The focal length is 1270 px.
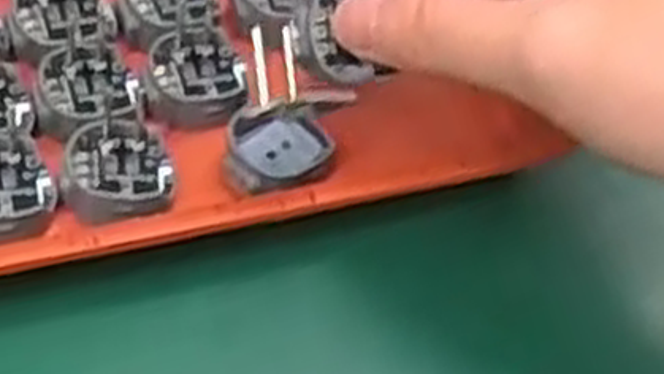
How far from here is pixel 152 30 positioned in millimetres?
343

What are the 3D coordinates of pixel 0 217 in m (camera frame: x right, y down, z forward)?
(-0.080, 0.007, 0.301)

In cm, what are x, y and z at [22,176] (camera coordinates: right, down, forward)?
(-7.6, -0.3, 30.8)

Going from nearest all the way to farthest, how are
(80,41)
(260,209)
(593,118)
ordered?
(593,118) < (260,209) < (80,41)

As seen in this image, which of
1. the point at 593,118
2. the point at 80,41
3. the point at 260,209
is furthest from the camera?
the point at 80,41

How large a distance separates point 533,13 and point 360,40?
4.5cm

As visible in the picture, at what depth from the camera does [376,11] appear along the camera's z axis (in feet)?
0.962

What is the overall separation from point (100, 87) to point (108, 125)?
0.016 meters

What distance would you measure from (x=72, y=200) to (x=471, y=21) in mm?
106

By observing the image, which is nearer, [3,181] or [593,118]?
[593,118]

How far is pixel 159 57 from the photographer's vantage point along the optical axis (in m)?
0.339

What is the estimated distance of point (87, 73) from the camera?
332 millimetres

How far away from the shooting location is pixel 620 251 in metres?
0.329

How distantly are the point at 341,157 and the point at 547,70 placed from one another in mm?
81

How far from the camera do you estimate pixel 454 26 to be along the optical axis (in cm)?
27.8

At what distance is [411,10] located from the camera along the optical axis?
0.287 meters

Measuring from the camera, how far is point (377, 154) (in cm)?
33.6

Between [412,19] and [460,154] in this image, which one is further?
[460,154]

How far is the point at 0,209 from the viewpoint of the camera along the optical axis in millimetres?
302

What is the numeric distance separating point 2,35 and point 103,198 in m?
0.059

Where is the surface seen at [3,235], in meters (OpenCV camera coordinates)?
(-0.079, 0.012, 0.300)

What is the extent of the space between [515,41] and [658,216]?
0.081 meters

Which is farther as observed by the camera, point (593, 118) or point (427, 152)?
point (427, 152)
